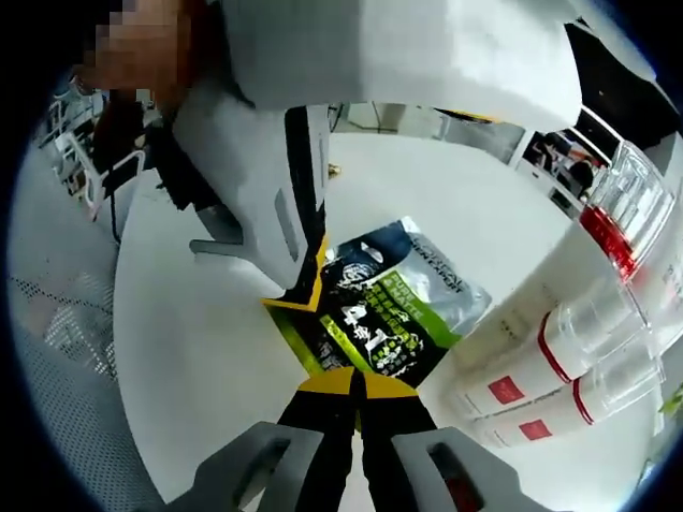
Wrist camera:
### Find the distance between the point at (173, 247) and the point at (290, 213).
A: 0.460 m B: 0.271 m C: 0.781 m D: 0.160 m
D

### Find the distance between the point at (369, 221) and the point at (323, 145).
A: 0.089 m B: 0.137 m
B

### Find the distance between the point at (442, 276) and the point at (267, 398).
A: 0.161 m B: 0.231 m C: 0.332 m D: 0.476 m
A

